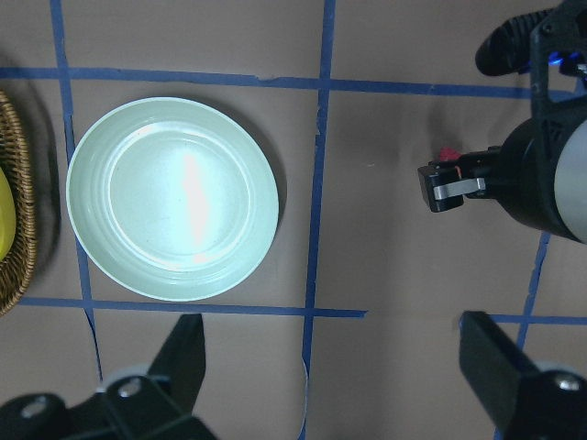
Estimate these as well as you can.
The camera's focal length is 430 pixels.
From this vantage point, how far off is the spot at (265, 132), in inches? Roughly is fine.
Roughly 16 inches.
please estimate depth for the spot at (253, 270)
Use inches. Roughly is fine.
18 inches.
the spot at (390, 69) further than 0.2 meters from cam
yes
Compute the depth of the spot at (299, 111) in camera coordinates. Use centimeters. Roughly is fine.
The camera is 40 centimeters from the spot at (299, 111).
